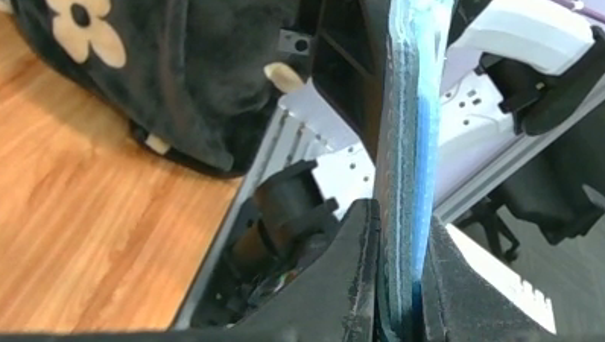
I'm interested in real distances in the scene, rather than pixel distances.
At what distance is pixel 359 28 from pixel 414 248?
0.588 feet

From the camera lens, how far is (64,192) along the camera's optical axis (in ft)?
2.134

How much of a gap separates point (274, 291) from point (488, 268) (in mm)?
491

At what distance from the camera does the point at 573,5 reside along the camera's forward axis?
1.729 ft

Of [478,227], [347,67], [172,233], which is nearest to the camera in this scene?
[347,67]

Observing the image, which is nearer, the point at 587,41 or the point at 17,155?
the point at 587,41

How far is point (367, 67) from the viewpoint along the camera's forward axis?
0.253 m

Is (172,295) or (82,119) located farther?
(82,119)

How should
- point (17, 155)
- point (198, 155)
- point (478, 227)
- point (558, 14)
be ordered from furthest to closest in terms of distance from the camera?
point (478, 227)
point (198, 155)
point (17, 155)
point (558, 14)

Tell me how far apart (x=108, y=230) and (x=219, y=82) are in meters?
0.180

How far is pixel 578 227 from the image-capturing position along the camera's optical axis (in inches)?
95.50

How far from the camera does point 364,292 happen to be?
3.68 inches

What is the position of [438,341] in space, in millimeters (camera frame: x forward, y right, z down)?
(74, 16, 19)

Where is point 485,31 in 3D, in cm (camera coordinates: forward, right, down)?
(46.1, 13.4, -10.2)

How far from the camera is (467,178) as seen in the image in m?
0.951

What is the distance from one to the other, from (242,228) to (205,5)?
24.8cm

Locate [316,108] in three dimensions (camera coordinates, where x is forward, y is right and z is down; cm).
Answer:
(95.9, 2.4, -9.1)

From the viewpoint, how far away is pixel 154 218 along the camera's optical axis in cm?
69.5

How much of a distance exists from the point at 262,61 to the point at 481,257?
1.819ft

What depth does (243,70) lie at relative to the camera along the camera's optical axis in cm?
70.2

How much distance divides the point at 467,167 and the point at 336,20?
0.708m

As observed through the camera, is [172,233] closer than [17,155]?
No

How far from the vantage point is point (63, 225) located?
627 mm
